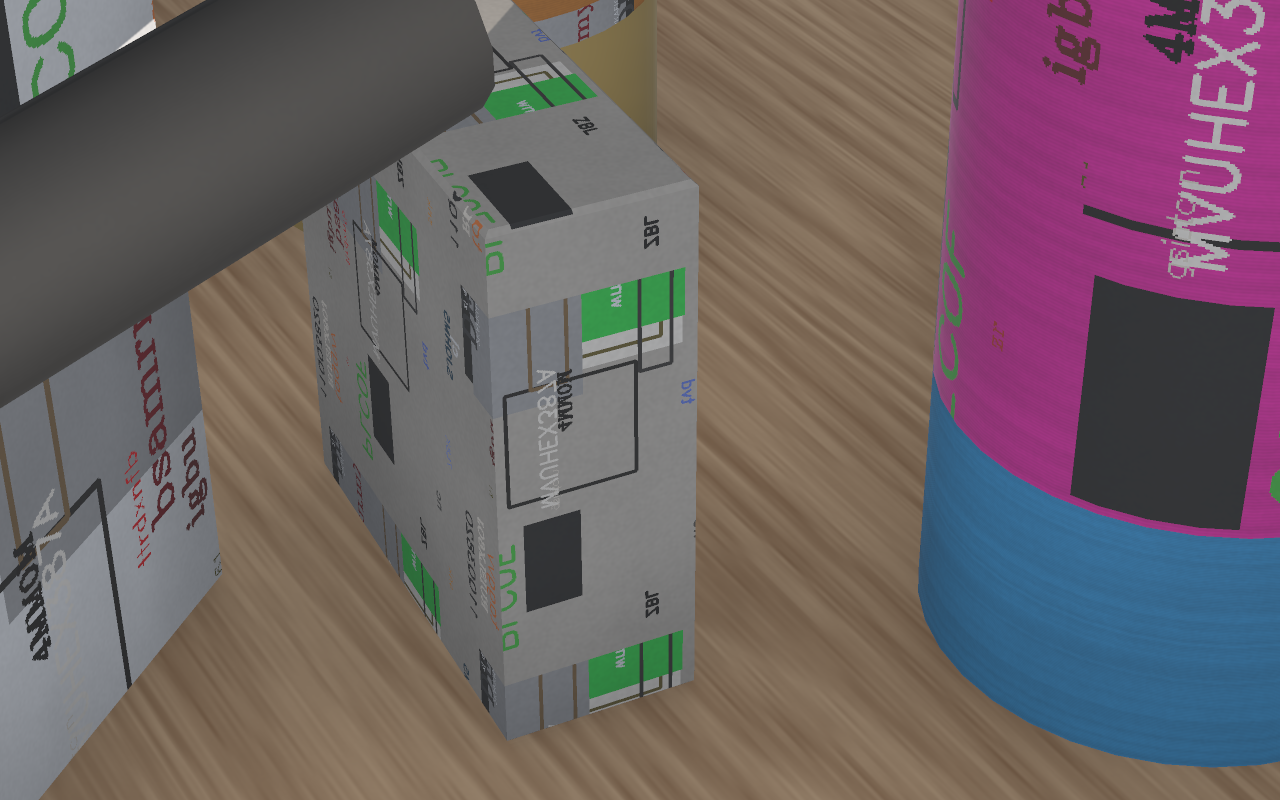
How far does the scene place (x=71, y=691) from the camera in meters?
0.36

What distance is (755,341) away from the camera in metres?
0.45

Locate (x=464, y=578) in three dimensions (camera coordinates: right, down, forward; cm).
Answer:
(-2.4, 2.5, 36.4)

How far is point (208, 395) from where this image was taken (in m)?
0.44

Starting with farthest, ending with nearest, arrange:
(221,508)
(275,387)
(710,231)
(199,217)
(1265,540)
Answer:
(710,231)
(275,387)
(221,508)
(1265,540)
(199,217)

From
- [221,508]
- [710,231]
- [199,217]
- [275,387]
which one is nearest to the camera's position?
[199,217]

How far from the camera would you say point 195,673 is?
1.243 feet

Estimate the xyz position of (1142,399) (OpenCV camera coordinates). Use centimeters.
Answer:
(6.4, 0.0, 33.1)

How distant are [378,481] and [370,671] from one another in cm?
3.0

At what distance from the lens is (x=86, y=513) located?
13.88 inches

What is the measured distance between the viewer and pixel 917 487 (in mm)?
415

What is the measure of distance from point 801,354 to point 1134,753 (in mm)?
109

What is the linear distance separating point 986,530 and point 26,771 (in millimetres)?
134

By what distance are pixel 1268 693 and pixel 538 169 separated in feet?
0.40

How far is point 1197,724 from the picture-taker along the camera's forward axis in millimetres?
357

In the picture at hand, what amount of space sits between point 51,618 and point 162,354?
0.132 feet

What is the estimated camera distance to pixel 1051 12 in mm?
312

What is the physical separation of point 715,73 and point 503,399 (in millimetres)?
211

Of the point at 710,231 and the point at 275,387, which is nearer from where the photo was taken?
the point at 275,387

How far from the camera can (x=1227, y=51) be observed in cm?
30.1

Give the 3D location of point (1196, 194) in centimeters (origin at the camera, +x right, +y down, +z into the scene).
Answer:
(6.6, -2.5, 31.2)

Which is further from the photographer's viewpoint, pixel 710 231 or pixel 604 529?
pixel 710 231
